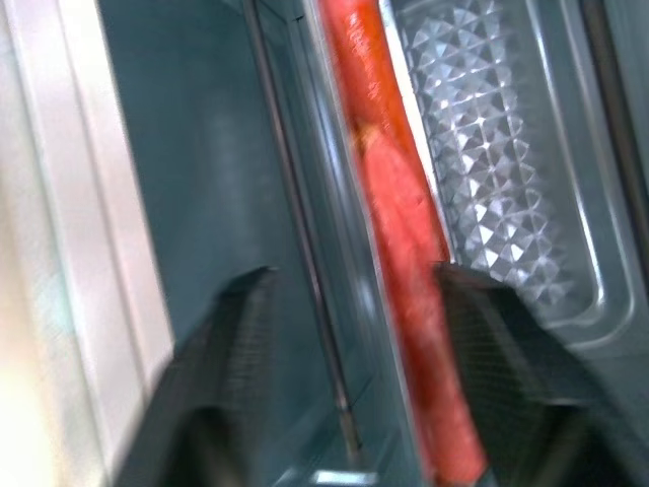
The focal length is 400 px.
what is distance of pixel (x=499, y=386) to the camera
roughly 67 millimetres
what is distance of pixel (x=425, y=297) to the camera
roughly 105 millimetres
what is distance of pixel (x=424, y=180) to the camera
roughly 111 millimetres
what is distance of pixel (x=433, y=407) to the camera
roughly 102 millimetres
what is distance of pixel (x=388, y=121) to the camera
roughly 110 millimetres
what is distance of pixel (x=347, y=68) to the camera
roughly 111 millimetres
